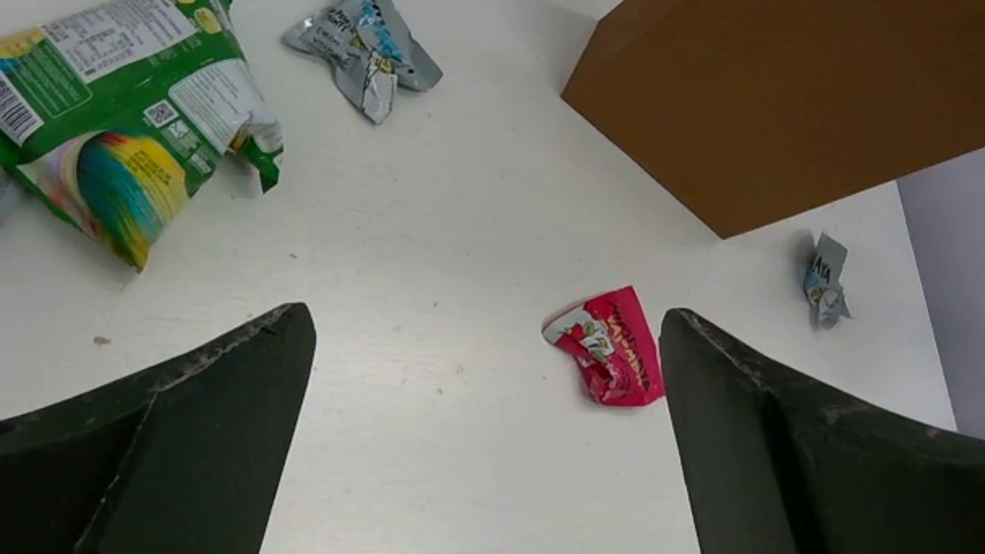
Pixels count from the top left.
1. How much space is there between your fingertips and the silver packet seen at (365, 46)? Answer in a sentence.
The gap between the jaw tips and the silver packet seen at (365, 46) is about 32.9 cm.
2. How far ahead of the fingertips is the green packet seen at (130, 98), measured along the gripper's pointing direction? Answer in a sentence.
The remaining forward travel before the fingers are even with the green packet seen at (130, 98) is 16.8 cm.
3. Is the gripper to the left of the green packet seen at (130, 98) in the image?
Nope.
